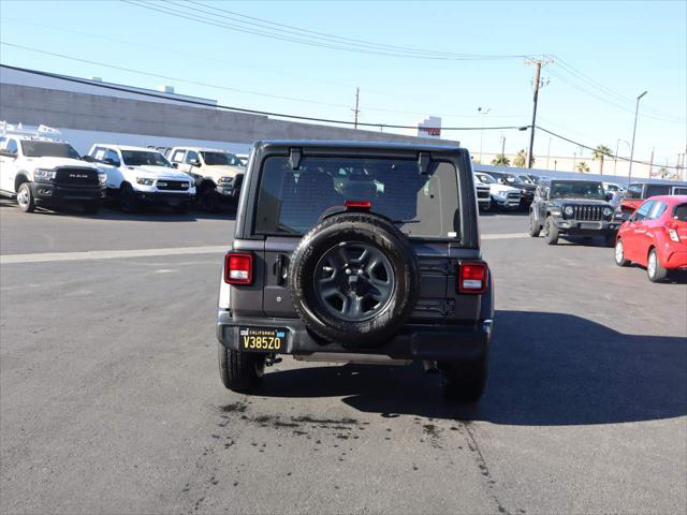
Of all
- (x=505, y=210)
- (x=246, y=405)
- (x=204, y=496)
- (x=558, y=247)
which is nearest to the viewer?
(x=204, y=496)

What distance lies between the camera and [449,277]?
481 centimetres

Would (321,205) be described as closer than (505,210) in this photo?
Yes

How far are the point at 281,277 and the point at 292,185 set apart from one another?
0.69 m

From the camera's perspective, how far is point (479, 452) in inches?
181

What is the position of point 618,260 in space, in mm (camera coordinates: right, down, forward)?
(6112, 60, 15727)

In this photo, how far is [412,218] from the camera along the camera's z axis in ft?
16.3

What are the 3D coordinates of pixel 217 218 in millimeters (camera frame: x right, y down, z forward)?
(-4287, -1332, 24078)

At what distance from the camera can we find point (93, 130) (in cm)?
3897

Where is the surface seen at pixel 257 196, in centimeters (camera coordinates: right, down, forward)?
(-61, -43, 503)

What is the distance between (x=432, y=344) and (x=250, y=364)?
1.51 m

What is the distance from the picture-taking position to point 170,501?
3787 millimetres

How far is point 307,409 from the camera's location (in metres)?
5.38

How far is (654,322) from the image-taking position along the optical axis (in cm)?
938

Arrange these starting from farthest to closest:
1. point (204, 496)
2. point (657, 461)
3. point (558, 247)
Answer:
point (558, 247)
point (657, 461)
point (204, 496)

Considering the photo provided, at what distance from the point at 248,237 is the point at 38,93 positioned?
36.2 meters

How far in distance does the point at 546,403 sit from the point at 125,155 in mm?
20325

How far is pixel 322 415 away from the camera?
5.23 m

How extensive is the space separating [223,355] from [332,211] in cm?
148

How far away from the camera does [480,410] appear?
548 centimetres

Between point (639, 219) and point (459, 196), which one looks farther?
point (639, 219)

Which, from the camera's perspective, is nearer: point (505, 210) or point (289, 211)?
point (289, 211)

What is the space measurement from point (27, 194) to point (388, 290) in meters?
18.4
